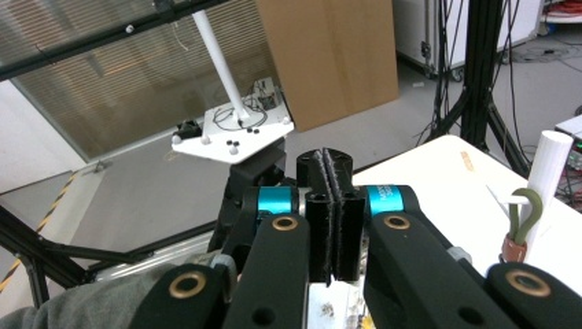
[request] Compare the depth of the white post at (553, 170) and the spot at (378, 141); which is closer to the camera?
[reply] the white post at (553, 170)
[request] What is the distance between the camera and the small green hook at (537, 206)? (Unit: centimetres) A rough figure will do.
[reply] 26 centimetres
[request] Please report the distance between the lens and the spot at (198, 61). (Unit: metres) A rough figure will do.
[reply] 2.31 metres
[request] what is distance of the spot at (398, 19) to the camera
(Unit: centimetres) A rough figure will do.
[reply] 208 centimetres
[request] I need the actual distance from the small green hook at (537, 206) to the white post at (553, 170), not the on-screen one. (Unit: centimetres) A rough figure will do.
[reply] 4 centimetres
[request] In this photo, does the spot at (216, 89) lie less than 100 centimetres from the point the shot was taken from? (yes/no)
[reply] no
